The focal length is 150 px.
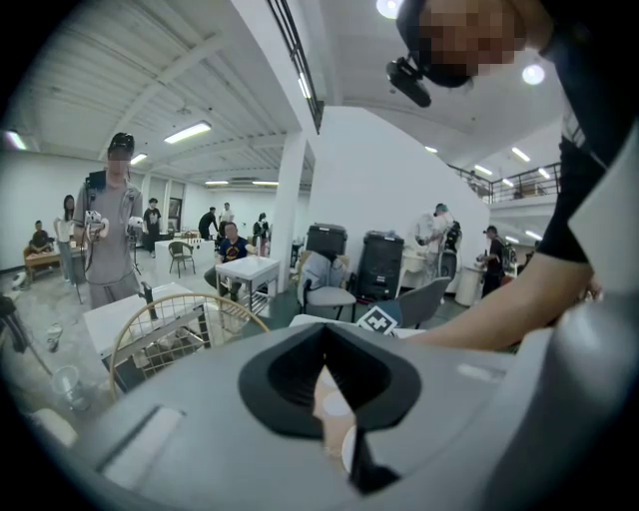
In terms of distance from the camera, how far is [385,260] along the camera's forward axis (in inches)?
76.36

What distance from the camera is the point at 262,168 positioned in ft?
13.048

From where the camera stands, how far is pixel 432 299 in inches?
33.81

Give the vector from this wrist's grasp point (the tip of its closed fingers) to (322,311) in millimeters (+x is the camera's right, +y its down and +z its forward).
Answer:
(31, 678, 1563)

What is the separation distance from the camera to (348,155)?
255.1 cm

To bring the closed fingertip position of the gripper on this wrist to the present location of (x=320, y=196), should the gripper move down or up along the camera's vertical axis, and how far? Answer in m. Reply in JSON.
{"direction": "up", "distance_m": 1.050}

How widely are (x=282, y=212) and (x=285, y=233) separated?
0.284m

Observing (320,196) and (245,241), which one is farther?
(320,196)

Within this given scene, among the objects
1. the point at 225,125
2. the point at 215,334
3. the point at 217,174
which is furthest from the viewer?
the point at 217,174

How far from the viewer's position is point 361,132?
245.6cm

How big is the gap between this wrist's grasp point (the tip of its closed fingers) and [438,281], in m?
1.012

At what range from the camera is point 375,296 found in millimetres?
1996

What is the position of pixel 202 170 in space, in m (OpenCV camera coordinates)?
(-3.822, -2.586, 3.805)

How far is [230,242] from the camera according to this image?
2.070m

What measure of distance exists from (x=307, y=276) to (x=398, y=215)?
2.278 meters

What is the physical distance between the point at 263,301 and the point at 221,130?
300.1 centimetres

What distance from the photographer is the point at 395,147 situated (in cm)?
240.5

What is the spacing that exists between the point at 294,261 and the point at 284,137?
2597 millimetres

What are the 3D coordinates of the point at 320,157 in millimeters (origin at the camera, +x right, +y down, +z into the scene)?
(26, -1793, 2644)

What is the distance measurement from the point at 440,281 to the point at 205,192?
6.620 metres

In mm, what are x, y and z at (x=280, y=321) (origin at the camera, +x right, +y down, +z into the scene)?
(-433, 794, 1517)

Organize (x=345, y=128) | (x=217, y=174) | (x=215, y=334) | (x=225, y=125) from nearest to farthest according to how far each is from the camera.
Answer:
(x=215, y=334) → (x=225, y=125) → (x=345, y=128) → (x=217, y=174)

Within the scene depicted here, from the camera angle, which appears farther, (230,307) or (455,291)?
(455,291)

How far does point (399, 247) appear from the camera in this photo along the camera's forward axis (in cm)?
189.6

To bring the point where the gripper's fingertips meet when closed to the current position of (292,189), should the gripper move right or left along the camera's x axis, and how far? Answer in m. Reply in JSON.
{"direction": "left", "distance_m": 0.375}

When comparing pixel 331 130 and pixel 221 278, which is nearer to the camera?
pixel 221 278

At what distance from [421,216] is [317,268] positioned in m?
2.388
